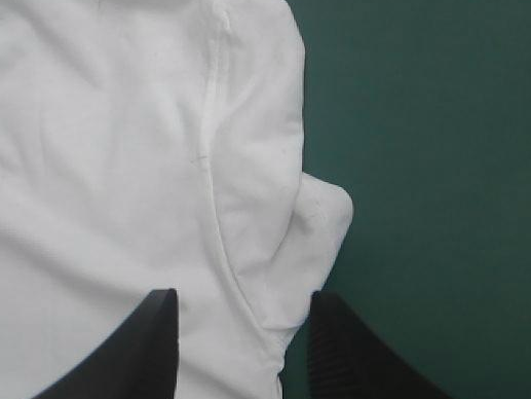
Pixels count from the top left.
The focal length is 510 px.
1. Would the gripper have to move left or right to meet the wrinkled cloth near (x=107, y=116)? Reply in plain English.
Pretty sure it's left.
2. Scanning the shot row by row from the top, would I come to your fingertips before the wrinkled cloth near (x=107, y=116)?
No.
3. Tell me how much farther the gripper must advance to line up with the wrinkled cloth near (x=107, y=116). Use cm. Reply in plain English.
About 22.6 cm, forward only.
